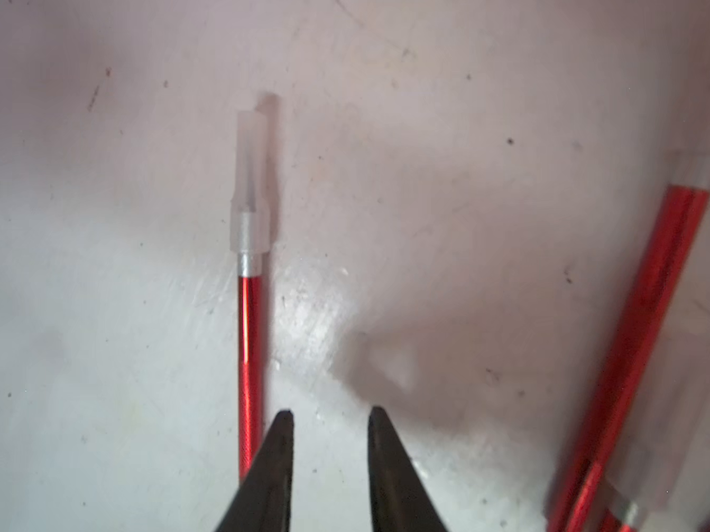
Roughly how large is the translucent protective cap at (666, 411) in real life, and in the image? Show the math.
Physical span: about 4.6 cm
Edge pixels: (631, 502), (697, 335)
Span in the image = sqrt((697 - 631)^2 + (502 - 335)^2) = 180 px
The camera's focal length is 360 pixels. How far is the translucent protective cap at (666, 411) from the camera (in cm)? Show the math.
Distance from the camera = focal length * physical span / span in the image = 360 * 4.6 / 180 = 9.2 cm
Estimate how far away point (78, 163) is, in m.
0.14
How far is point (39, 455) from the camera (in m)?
0.16
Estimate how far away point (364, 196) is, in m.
0.11
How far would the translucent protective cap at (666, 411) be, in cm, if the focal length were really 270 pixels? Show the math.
Distance from the camera = focal length * physical span / span in the image = 270 * 4.6 / 180 = 6.9 cm
